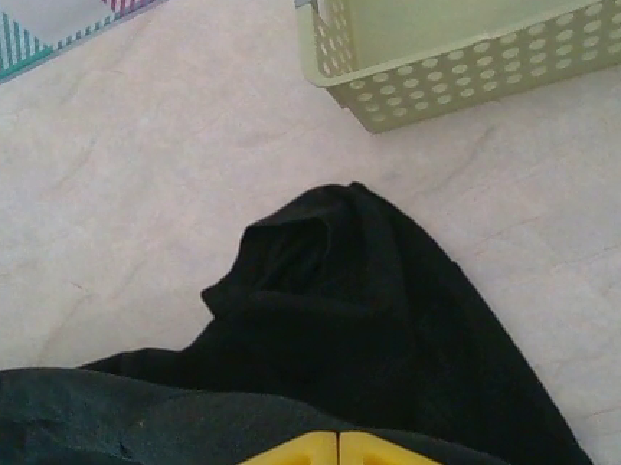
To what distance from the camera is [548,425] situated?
283 mm

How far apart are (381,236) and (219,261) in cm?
13.3

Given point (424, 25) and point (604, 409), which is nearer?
point (604, 409)

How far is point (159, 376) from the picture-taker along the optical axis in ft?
1.221

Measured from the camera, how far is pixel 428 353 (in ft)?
1.071

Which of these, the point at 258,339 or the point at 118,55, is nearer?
the point at 258,339

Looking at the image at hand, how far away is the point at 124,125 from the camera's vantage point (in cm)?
51.1

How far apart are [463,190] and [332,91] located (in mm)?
107

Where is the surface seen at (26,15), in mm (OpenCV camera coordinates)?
(-279, -214, 569)

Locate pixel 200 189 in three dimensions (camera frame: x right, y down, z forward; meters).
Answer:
(-0.087, -0.034, 0.454)

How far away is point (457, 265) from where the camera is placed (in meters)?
0.345

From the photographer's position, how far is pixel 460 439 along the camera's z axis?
0.301 meters

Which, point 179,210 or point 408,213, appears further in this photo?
point 179,210

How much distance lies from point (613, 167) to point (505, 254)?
82 mm

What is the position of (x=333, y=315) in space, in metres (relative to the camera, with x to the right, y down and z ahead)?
(0.014, 0.049, 0.329)

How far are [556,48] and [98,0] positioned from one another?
1.457ft

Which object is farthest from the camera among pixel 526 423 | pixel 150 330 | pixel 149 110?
pixel 149 110

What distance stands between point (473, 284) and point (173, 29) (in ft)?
1.184

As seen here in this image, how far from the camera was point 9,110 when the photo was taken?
58.7 centimetres

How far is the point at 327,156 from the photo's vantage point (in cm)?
41.7

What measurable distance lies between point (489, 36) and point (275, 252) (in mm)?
187

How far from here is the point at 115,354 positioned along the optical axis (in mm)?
433

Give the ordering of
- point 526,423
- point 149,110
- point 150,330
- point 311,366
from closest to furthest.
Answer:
point 526,423 → point 311,366 → point 150,330 → point 149,110
